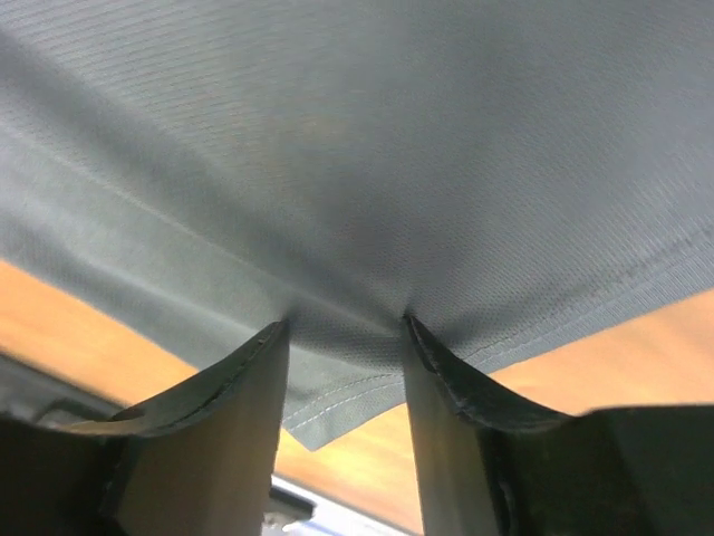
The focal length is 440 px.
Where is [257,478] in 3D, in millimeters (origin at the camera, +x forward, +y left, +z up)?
(100, 23, -47)

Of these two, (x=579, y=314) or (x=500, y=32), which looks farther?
(x=579, y=314)

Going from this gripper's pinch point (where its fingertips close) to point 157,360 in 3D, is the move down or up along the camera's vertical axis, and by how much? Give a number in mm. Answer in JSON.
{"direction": "down", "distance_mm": 20}

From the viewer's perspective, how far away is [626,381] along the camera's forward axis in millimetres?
152

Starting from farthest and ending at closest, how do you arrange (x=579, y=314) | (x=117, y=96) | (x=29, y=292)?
(x=29, y=292)
(x=579, y=314)
(x=117, y=96)

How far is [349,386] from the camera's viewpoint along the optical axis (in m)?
0.174

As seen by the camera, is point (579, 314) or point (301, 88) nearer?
point (301, 88)

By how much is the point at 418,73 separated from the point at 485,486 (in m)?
0.077

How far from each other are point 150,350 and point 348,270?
0.108 meters

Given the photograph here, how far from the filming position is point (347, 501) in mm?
307

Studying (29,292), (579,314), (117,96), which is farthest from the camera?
(29,292)

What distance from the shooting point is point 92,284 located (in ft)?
0.509

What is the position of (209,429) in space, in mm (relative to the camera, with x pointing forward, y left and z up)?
(71, 24, -25)

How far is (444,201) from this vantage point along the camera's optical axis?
0.367ft

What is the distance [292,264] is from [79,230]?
69 mm

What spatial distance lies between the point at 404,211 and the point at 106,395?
205 millimetres

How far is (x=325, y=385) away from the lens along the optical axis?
0.176 meters

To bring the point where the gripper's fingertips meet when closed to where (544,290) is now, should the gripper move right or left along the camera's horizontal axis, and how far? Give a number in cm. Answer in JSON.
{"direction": "right", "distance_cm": 5.9}

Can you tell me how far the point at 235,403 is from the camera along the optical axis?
85 mm

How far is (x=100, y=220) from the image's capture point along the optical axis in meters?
0.133

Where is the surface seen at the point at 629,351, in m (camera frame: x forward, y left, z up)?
(0.141, -0.087, -0.026)

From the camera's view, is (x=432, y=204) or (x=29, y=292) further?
(x=29, y=292)

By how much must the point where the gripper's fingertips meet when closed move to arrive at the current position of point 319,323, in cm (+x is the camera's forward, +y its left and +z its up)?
(0.1, 0.8, 0.2)

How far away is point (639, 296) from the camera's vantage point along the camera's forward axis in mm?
120

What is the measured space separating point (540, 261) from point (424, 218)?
34 mm

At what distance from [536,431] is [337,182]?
0.272 ft

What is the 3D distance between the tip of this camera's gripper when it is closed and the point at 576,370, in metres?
0.082
